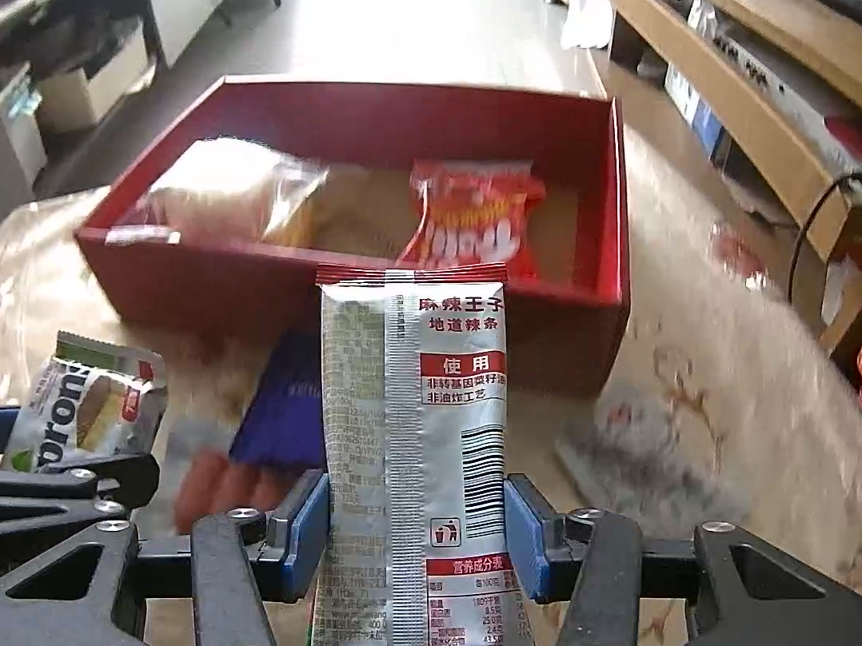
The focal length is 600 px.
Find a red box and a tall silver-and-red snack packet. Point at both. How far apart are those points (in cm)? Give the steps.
Red box: pixel (214, 288), depth ~ 27.7 cm
Tall silver-and-red snack packet: pixel (414, 572), depth ~ 12.6 cm
Gap in the image plane ~ 12.8 cm
Depth gap = 27.7 - 12.6 = 15.1 cm
Total distance = sqrt(gap in the image plane**2 + depth gap**2) = sqrt(12.8**2 + 15.1**2) = 19.8 cm
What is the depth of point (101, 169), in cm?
94.0
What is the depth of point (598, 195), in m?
0.35
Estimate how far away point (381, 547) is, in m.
0.13
